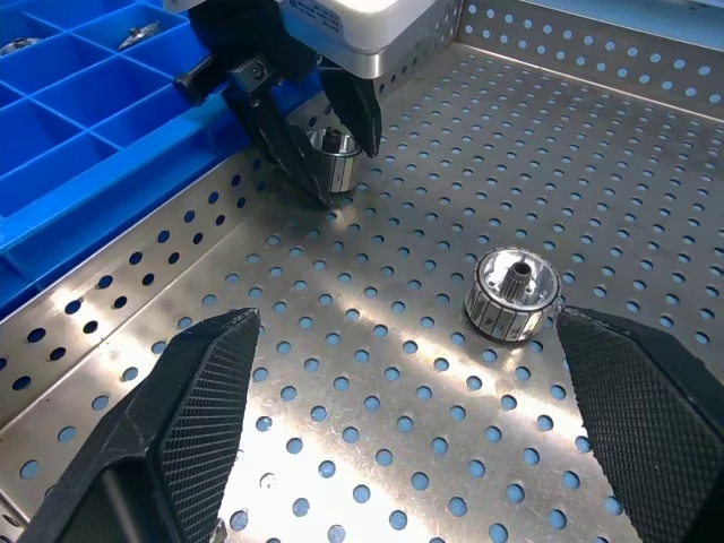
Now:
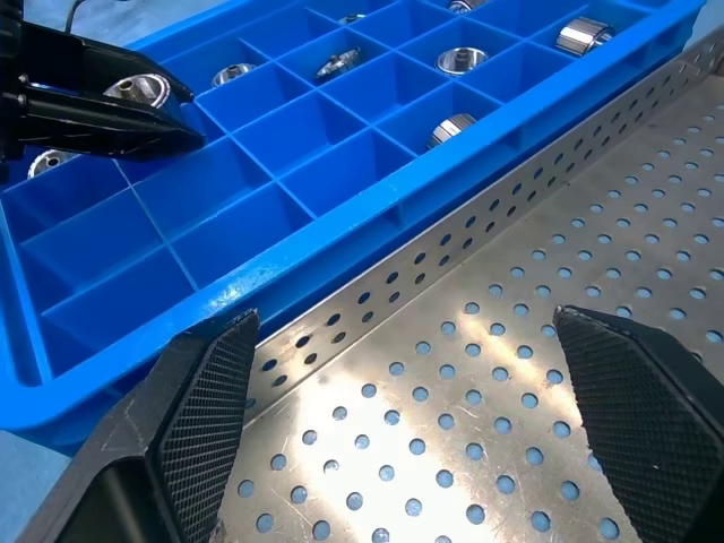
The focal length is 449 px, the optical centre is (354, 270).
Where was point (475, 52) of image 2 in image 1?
hidden
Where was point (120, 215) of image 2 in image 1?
out of view
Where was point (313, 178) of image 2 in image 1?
[130, 129]
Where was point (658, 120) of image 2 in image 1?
[422, 74]
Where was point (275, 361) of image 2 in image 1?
[113, 277]
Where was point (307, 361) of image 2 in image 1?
[147, 282]
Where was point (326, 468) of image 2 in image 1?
hidden
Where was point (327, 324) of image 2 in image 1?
[159, 240]
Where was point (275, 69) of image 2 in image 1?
[75, 42]
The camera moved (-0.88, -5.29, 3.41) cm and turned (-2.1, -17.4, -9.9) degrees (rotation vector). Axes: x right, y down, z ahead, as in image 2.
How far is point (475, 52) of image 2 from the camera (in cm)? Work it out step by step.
In image 1: hidden, so can't triangulate
Depth by eye ≈ 28.6 cm
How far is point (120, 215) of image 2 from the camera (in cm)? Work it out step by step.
In image 1: out of view, so can't triangulate
Depth by eye ≈ 22.8 cm
